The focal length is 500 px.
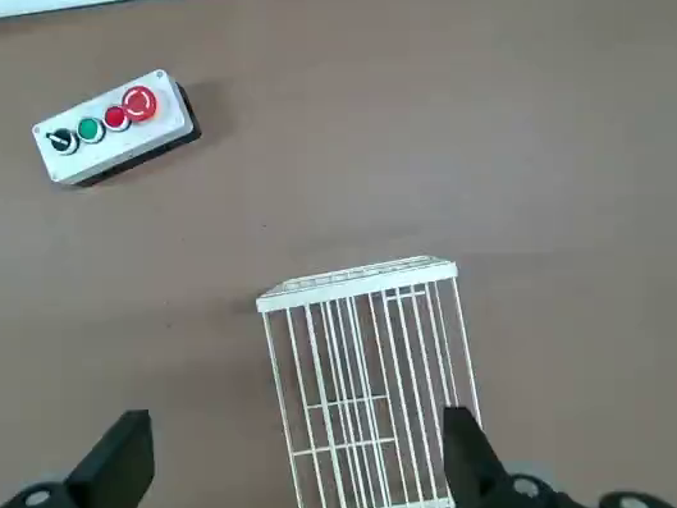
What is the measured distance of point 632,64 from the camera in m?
0.59

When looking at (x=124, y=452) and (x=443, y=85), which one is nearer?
(x=124, y=452)

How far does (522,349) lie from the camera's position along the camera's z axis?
601mm

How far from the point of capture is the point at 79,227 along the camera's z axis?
61.6cm

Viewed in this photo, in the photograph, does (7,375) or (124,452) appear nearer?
(124,452)

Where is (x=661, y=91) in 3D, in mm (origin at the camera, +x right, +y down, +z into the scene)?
(384, -194, 586)

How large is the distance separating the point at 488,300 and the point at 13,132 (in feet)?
2.07

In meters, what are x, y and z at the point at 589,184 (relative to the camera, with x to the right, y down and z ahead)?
(0.300, -0.083, 0.593)

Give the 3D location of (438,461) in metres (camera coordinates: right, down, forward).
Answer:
(0.121, 0.251, 0.608)

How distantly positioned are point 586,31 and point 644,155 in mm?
164

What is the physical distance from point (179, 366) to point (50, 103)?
14.65 inches

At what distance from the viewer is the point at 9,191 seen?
61.7cm

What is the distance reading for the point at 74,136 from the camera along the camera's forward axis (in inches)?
21.23

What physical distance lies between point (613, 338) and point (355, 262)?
0.32 m

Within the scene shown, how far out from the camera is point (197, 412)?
61.8 cm

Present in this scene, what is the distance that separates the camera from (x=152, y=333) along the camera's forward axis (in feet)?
2.02

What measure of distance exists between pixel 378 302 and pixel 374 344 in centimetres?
5.1

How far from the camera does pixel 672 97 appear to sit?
586 millimetres

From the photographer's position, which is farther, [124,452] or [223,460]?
[223,460]

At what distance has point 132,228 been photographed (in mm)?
614

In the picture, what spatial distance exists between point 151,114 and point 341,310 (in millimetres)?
310
